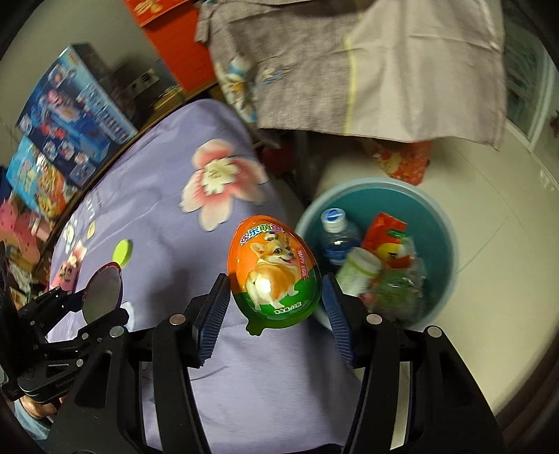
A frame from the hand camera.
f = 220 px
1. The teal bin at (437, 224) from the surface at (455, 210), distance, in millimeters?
It comes to 590 millimeters.
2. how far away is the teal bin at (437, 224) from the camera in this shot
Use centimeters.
Somewhere near 24.9 centimeters.
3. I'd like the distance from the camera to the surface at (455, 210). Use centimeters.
It's 61.6 centimeters away.
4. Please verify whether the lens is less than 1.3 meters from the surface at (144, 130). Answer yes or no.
yes
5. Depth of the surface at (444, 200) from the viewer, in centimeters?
Somewhere near 65.2 centimeters.
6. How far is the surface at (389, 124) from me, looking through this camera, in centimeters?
I'd say 40.3 centimeters.
